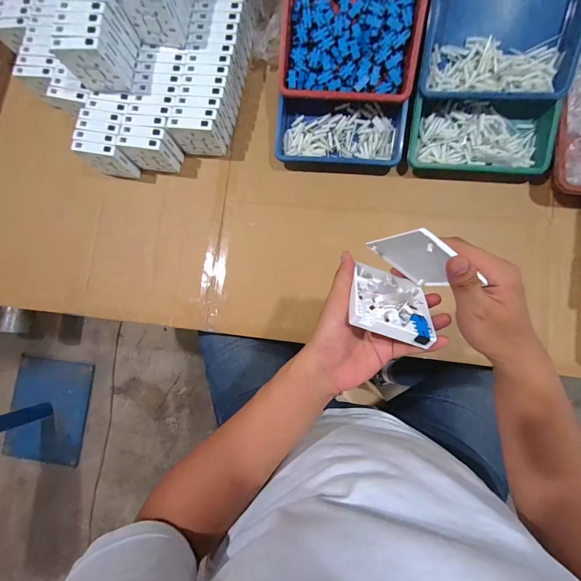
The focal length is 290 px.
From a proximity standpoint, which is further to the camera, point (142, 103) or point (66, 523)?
point (66, 523)

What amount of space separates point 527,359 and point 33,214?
1.002 meters

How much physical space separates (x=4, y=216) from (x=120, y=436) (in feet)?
3.410

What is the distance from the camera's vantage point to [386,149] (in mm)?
556

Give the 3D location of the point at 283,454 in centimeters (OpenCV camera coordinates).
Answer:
(-0.8, 18.1, 32.2)

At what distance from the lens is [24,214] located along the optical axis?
2.386 feet

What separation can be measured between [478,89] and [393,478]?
619 millimetres

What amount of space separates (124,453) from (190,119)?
1.413 metres

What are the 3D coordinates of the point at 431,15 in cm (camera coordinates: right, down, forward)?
(23.9, -46.5, 49.4)

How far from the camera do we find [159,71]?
0.553 meters

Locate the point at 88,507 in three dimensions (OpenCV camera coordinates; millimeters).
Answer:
(-883, 950, 1278)

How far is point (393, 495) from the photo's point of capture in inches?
10.38

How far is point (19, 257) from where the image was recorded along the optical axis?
0.712 metres

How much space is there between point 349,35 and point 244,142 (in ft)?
0.866

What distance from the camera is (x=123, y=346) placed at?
4.455 feet

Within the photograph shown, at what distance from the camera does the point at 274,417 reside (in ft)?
1.020

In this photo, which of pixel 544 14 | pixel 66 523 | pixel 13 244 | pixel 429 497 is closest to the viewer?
pixel 429 497

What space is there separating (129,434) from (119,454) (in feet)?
0.364

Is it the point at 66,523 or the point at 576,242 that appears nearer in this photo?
the point at 576,242

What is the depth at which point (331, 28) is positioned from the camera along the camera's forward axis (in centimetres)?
51.6

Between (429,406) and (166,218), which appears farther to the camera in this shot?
(166,218)

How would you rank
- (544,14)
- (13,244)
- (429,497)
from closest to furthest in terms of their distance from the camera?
1. (429,497)
2. (544,14)
3. (13,244)

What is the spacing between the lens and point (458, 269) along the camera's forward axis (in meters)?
0.239
